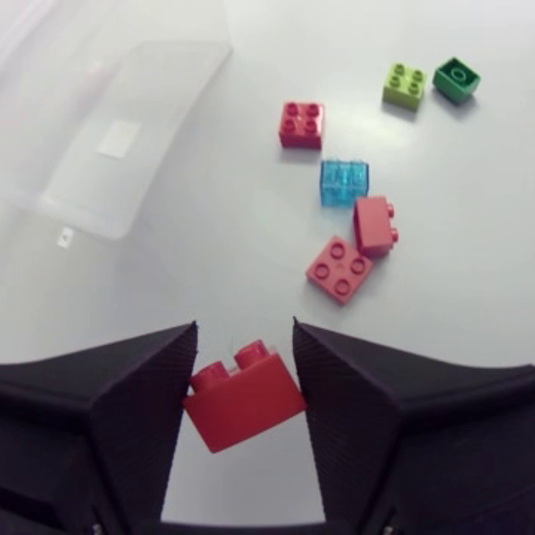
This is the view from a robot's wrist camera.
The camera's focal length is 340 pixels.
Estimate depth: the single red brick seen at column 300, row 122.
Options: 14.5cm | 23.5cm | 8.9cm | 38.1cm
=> 23.5cm
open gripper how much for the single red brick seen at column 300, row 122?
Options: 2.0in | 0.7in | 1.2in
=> 1.2in
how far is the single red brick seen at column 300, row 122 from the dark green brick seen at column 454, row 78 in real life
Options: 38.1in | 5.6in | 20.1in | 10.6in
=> 5.6in
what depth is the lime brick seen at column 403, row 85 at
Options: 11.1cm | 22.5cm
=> 22.5cm
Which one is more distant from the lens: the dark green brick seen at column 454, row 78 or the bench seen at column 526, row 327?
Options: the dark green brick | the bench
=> the dark green brick
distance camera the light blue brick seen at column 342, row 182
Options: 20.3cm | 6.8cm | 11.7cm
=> 20.3cm
